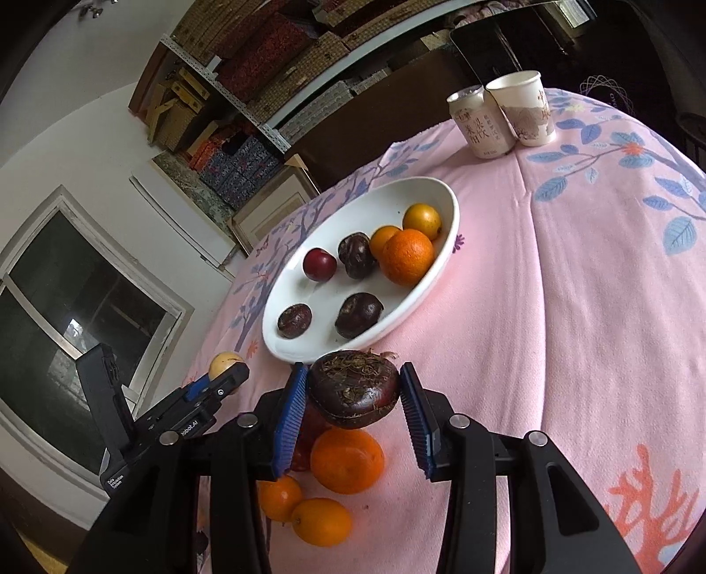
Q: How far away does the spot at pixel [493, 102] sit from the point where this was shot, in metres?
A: Approximately 0.225 m.
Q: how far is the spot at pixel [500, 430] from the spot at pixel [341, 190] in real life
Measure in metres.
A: Approximately 0.523 m.
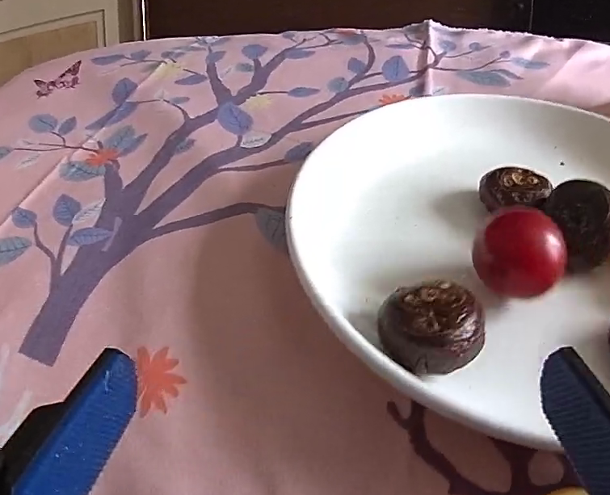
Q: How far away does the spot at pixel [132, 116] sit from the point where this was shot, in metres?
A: Approximately 0.383 m.
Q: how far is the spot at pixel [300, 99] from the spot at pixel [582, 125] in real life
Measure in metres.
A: Approximately 0.219 m.
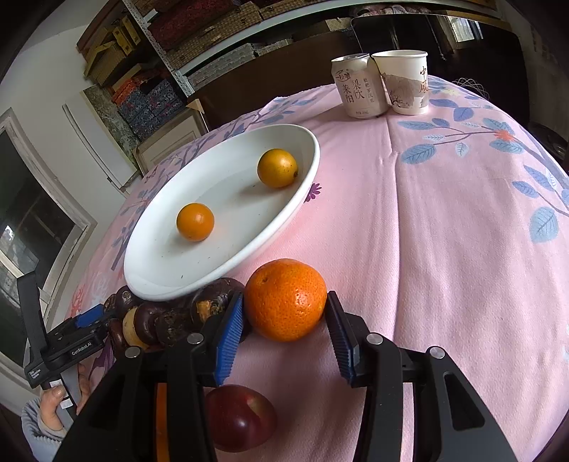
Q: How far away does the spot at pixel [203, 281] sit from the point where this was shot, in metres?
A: Approximately 0.129 m.
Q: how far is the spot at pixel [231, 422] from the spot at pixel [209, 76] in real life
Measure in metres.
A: Approximately 1.319 m.
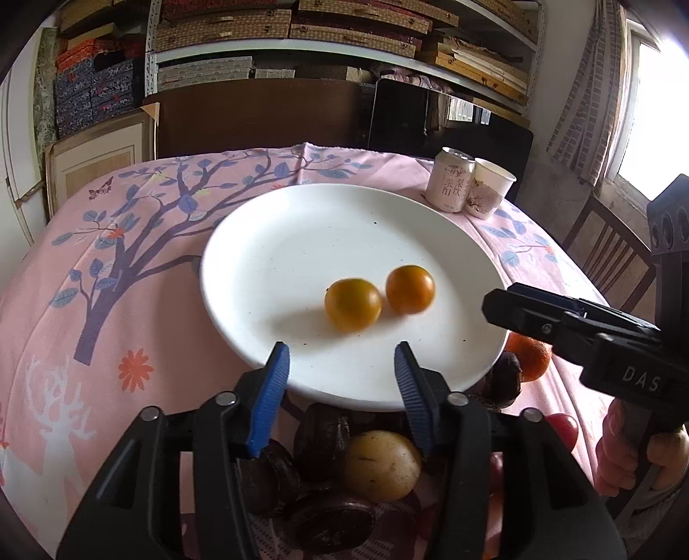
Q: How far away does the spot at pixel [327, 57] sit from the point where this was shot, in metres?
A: Approximately 0.816 m.
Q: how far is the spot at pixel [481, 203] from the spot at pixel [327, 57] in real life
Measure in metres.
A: Approximately 0.992 m.
